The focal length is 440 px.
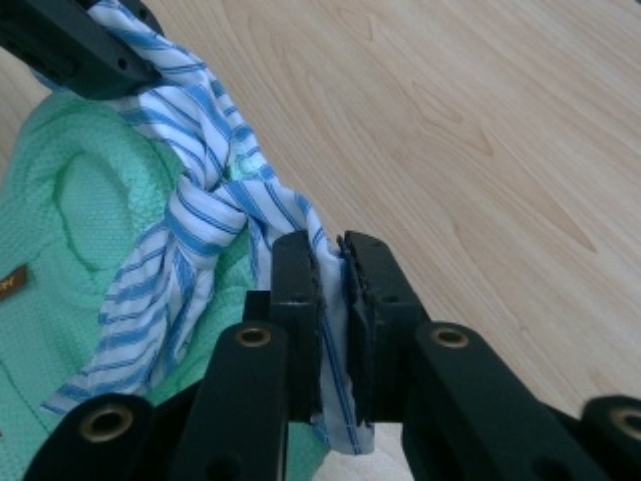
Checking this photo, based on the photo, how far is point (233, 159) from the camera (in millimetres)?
99

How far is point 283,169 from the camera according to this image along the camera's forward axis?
0.721ft

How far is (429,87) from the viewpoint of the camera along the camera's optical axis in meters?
0.26

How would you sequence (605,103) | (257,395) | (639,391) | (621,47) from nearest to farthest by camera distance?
(257,395) → (639,391) → (605,103) → (621,47)

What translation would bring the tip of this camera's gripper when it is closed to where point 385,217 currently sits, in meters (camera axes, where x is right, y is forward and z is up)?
(0.031, 0.106, 0.018)

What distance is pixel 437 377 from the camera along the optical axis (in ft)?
0.20

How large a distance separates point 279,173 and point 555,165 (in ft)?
0.50

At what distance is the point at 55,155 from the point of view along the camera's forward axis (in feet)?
0.45

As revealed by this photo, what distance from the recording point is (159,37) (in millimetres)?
109

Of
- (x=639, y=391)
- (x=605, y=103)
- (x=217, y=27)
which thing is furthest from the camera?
(x=605, y=103)

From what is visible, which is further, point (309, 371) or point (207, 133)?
point (207, 133)

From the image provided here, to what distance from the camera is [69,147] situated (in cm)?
13.3

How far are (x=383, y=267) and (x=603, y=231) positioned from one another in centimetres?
20.3

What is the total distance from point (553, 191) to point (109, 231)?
221 mm

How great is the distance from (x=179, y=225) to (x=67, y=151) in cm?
7.0

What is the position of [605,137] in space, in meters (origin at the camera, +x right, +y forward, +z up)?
(0.165, 0.262, 0.060)

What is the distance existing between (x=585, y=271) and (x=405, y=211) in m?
0.09

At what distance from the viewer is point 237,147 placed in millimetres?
100

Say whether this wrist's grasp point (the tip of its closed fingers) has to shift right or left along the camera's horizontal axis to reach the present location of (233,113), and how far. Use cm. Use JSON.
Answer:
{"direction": "left", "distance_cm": 2.2}

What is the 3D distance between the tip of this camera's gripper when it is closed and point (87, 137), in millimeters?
84

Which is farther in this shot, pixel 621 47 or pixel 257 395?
pixel 621 47

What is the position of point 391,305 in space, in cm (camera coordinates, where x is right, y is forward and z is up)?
(1.2, 7.4, -1.1)

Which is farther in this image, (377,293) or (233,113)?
(233,113)

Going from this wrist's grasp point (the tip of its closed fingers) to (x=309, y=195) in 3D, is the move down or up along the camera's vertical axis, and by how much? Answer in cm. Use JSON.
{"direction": "up", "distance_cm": 2.9}

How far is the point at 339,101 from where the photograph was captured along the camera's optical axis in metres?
0.24

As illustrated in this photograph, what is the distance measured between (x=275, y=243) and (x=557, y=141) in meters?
0.23

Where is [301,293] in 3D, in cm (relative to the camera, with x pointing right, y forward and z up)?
(-0.3, 7.4, -0.9)
